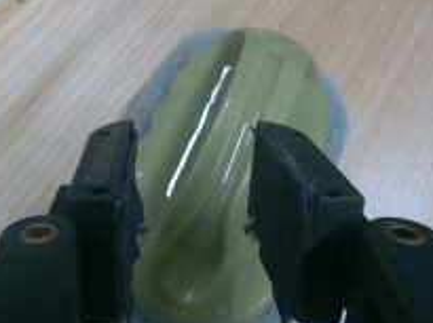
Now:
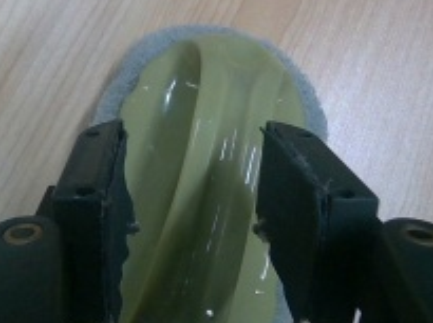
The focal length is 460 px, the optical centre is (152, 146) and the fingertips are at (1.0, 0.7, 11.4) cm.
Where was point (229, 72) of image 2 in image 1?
[265, 53]
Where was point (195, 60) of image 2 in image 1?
[238, 43]
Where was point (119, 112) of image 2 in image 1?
[168, 81]
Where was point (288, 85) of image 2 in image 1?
[314, 74]
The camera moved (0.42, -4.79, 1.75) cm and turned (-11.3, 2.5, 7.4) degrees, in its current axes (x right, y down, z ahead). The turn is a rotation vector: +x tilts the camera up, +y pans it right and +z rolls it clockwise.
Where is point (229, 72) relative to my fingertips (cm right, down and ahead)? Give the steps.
Same point in image 1: (265, 53)
Lens distortion: small
Corrected for the turn = (265, 53) rotated by (11.3, -2.5, -7.4) degrees = (231, -59)
Parallax in y = -59 - 72 = -131 px
Pixels from centre = -59 - 146 = -205 px
Depth = (focal length * move down - pixels from centre * move ahead) / parallax = (460 * (-4.79) - (-205) * 1.75) / (-131) = (-2203.4 - (-358.75)) / (-131) = -1844.65 / (-131) = 14.1 cm
Right of the camera = (x - centre x) * depth / focal length = (229 - 152) * 14.1 / 460 = 2.4 cm
Down from the camera = (y - centre y) * depth / focal length = (72 - 146) * 14.1 / 460 = -2.3 cm
Offset = (right, down, depth) - fingertips = (2.4, -2.3, 14.1) - (1.0, 0.7, 11.4) = (1.4, -3.0, 2.7) cm
Between the fingers? no
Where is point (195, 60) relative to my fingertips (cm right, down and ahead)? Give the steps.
Same point in image 1: (238, 43)
Lens distortion: small
Corrected for the turn = (238, 43) rotated by (11.3, -2.5, -7.4) degrees = (202, -67)
Parallax in y = -67 - 60 = -127 px
Pixels from centre = -67 - 146 = -213 px
Depth = (focal length * move down - pixels from centre * move ahead) / parallax = (460 * (-4.79) - (-213) * 1.75) / (-127) = (-2203.4 - (-372.75)) / (-127) = -1830.65 / (-127) = 14.4 cm
Right of the camera = (x - centre x) * depth / focal length = (195 - 152) * 14.4 / 460 = 1.3 cm
Down from the camera = (y - centre y) * depth / focal length = (60 - 146) * 14.4 / 460 = -2.7 cm
Offset = (right, down, depth) - fingertips = (1.3, -2.7, 14.4) - (1.0, 0.7, 11.4) = (0.3, -3.4, 3.0) cm
Between the fingers? no
